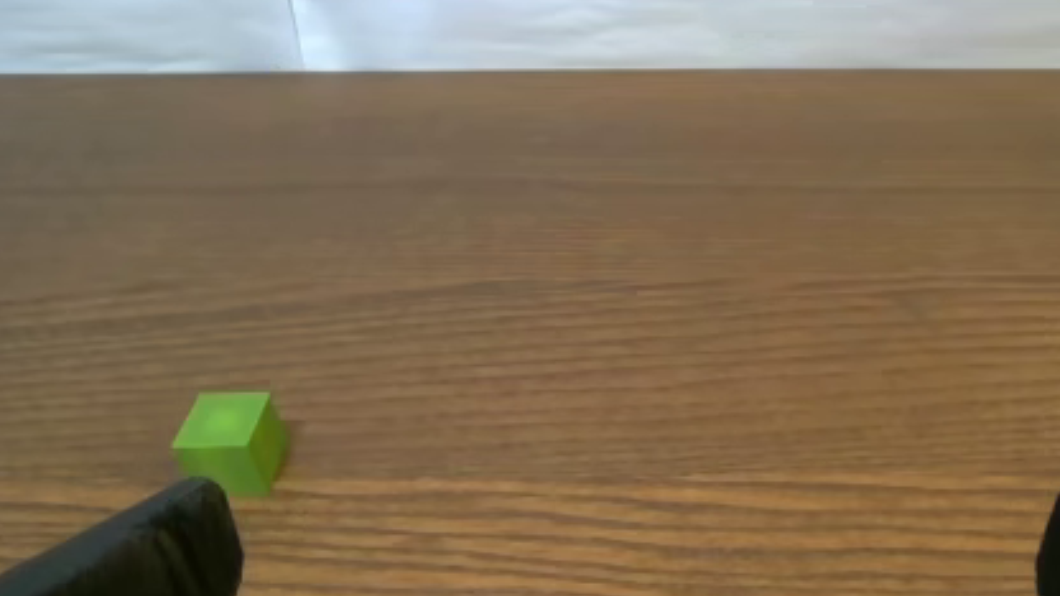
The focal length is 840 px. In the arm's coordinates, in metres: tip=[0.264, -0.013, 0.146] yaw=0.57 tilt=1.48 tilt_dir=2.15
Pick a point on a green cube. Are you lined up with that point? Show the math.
Green cube: pixel (233, 441)
Spot straight below the gripper: below the picture
Gap right in the picture ≈ -0.143 m
Gap up in the picture ≈ 0.139 m
Picture right, in the arm's axes = (cos(yaw), sin(yaw)) = (cos(0.57), sin(0.57)) = (0.842, 0.540)
Picture up, in the arm's axes = (-sin(yaw), cos(yaw)) = (-0.540, 0.842)
Move = gap right × picture right + gap up × picture up = -0.143 × (0.842, 0.540) + 0.139 × (-0.540, 0.842) = (-0.195, 0.040) m
Goal = tip + move = (0.264, -0.013) + (-0.195, 0.040) = (0.069, 0.027) m
Length of the move = √((-0.195)² + 0.040²) = 0.199 m
Lined up (within 0.02 m)? 0.199 ≥ 0.02, so no
